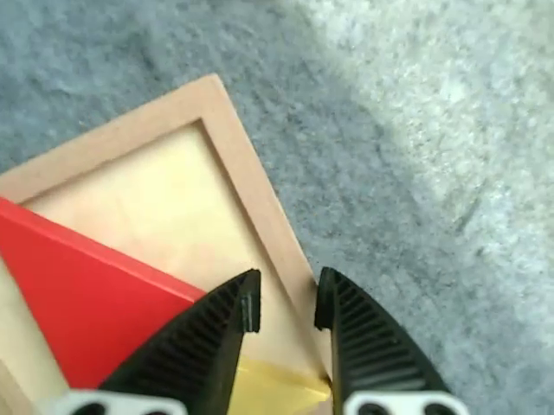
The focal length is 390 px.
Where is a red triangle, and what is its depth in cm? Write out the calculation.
Pixel: (97, 302)
Edges: (52, 351), (102, 244)
Apparent size = √((102 - 52)² + (351 - 244)²) = 118 px
Actual size ≈ 3.7 cm
Depth = focal length × actual size / apparent size = 390 × 3.7 / 118 = 12.2 cm
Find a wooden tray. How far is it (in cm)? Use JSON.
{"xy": [166, 183], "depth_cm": 12.3}
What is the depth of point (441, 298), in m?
0.139
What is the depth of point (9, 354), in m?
0.133
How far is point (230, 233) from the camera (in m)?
0.128
